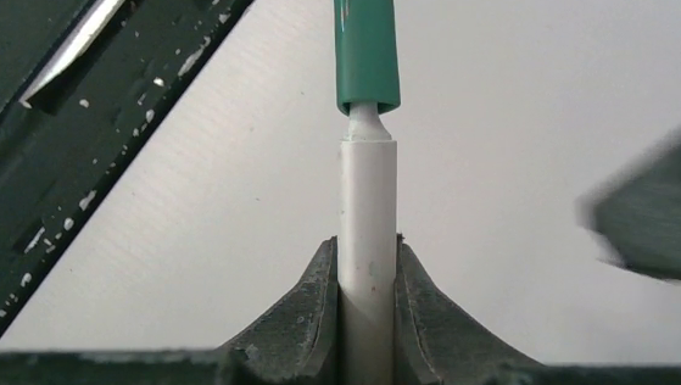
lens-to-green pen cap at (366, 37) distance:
10.2 centimeters
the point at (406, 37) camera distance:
27.5 centimeters
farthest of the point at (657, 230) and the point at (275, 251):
the point at (275, 251)
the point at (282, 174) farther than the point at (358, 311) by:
16.7 centimeters
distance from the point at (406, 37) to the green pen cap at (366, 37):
18.3 centimeters
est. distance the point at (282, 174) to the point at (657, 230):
21.0 centimeters
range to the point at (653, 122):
26.9 centimeters
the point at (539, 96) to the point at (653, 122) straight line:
6.4 centimeters
